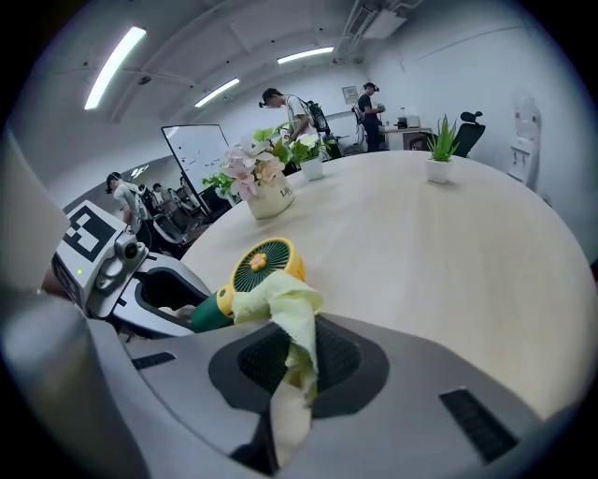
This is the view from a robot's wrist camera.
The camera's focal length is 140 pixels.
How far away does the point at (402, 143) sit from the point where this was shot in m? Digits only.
2.52
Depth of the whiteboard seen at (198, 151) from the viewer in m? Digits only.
1.47
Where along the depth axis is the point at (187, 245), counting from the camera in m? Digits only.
2.63
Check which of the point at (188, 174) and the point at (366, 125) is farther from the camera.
point at (366, 125)
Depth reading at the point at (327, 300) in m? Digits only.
0.13
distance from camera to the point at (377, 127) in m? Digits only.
2.21
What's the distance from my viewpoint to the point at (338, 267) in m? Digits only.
0.16
